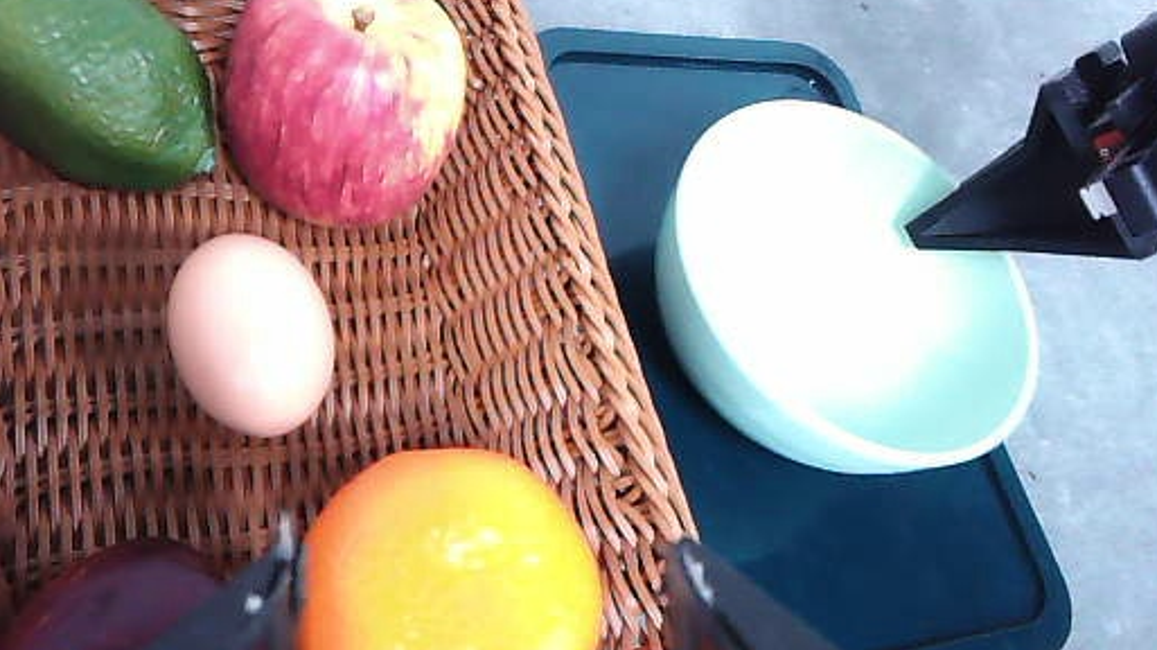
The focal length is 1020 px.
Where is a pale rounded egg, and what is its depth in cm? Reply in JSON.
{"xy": [249, 321], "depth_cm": 26.8}
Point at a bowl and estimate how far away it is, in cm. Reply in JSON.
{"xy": [860, 350], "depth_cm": 39.3}
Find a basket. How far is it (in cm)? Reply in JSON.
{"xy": [7, 429], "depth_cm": 27.3}
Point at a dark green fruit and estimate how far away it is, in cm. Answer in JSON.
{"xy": [64, 55], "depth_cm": 27.1}
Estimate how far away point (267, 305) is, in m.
0.27
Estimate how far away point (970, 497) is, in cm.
39.2
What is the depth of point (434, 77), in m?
0.29
